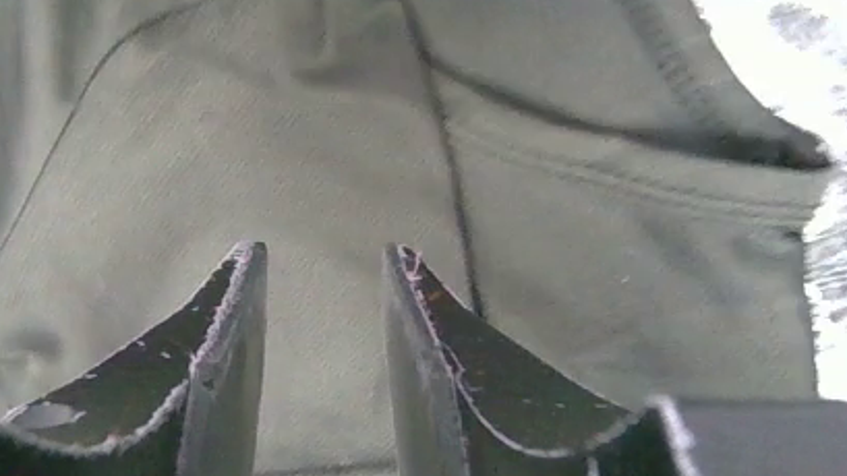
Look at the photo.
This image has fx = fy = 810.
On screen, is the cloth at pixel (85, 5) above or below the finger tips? In the frame, the cloth at pixel (85, 5) is above the finger tips.
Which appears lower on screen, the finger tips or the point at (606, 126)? The finger tips are lower in the image.
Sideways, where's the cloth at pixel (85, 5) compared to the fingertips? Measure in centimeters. 5.8 centimeters to the left, roughly.
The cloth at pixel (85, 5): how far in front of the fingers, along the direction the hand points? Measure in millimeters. 75 millimeters.
